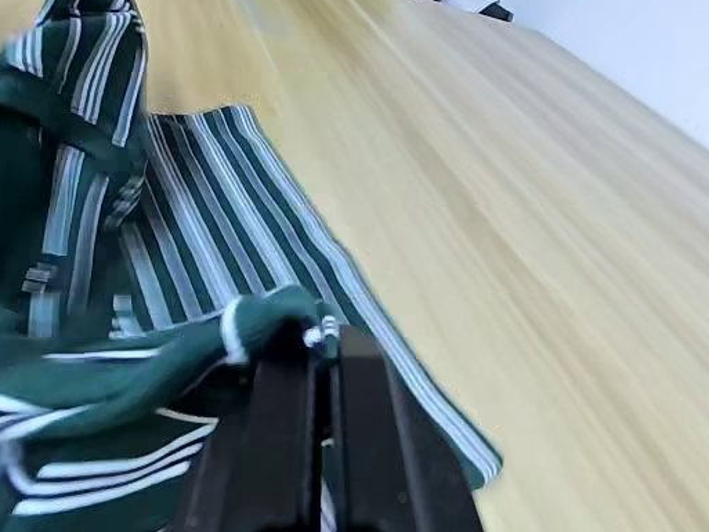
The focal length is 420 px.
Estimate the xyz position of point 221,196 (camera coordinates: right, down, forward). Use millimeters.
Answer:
(-84, -43, 264)

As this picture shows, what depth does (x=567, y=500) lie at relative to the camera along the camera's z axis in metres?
0.194

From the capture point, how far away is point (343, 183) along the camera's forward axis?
1.078 feet

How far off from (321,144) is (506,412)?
252mm

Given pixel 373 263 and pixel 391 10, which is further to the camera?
pixel 391 10

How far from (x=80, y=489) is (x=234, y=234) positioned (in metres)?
0.160

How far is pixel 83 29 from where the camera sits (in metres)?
0.198

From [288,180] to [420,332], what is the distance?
0.144m

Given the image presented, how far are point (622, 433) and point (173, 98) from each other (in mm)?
379

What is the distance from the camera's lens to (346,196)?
0.315 meters

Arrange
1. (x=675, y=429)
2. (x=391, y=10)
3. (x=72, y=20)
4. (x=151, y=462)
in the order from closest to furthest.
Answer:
(x=151, y=462)
(x=72, y=20)
(x=675, y=429)
(x=391, y=10)

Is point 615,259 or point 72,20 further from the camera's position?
point 615,259

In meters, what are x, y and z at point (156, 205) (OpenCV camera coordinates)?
(-0.115, -0.035, 0.240)

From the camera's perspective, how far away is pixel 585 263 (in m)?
0.361

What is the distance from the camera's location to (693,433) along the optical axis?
0.254 meters

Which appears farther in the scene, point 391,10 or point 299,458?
point 391,10

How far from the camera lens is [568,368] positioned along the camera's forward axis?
0.260m

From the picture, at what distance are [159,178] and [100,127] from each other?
5.5 cm

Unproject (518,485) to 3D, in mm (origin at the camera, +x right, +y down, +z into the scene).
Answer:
(75, 101, 191)

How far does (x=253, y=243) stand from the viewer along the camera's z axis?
245mm

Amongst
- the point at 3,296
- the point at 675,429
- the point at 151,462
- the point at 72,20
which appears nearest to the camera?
the point at 151,462

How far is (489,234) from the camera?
345 millimetres

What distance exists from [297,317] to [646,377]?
0.927ft
